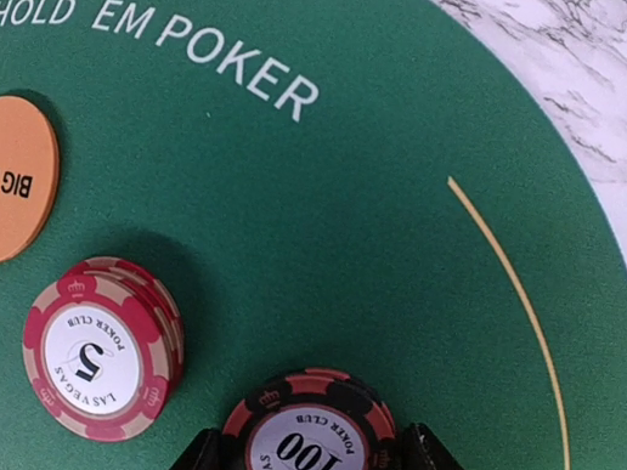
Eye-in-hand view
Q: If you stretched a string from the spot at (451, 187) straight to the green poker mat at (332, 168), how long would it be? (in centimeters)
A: Approximately 3.0 centimeters.
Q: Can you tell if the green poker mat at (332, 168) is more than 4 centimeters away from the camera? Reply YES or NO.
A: YES.
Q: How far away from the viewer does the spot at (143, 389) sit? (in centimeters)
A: Approximately 8.2 centimeters.
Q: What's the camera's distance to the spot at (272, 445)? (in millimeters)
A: Approximately 85 millimeters.
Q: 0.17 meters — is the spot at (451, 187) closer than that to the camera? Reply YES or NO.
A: YES.
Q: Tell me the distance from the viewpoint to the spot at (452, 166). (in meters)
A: Approximately 0.099 meters.
